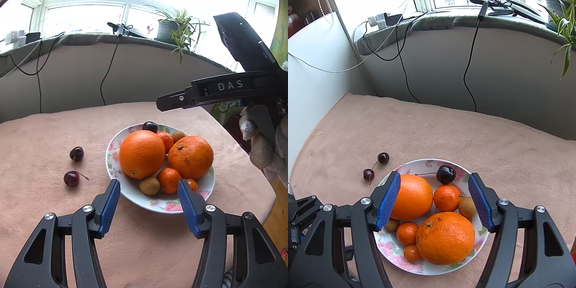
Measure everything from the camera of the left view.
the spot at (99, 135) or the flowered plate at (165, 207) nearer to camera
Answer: the flowered plate at (165, 207)
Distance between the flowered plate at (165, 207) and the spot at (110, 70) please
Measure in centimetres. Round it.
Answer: approx. 44 cm
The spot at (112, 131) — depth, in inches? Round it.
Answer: approx. 11 in
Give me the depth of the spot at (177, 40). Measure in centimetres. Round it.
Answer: approx. 34 cm
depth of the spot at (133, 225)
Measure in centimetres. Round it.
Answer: approx. 15 cm
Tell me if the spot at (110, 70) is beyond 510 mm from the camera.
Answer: no
